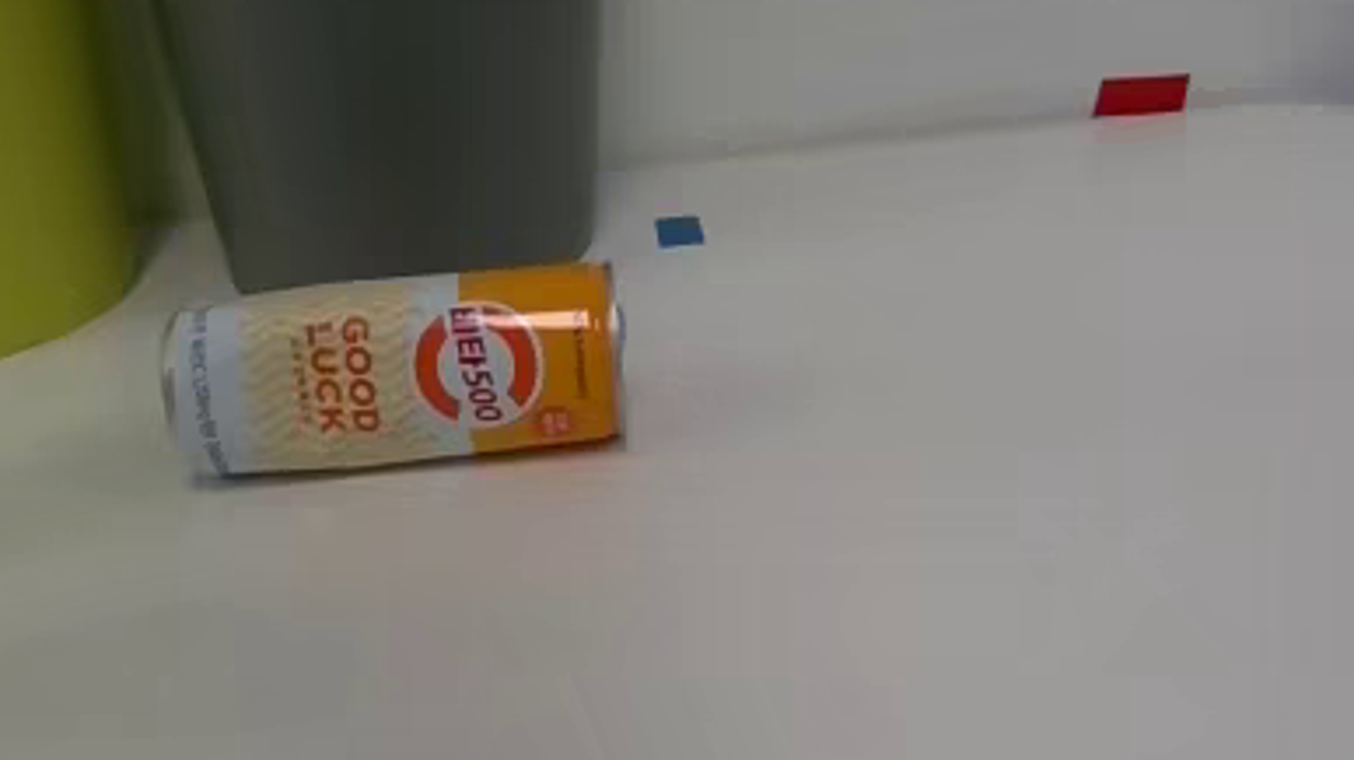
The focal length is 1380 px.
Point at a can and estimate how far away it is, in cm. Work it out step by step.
Pixel: (523, 355)
Endpoints: (164, 392), (617, 352)
Size in pixels = sqrt((617 - 164)^2 + (392 - 352)^2) = 455 px
Physical size: about 13.0 cm
Depth = focal length * physical size / size in pixels = 1380 * 13.0 / 455 = 39.4 cm
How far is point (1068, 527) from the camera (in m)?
0.351
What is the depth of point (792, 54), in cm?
65.0
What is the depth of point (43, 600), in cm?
37.0
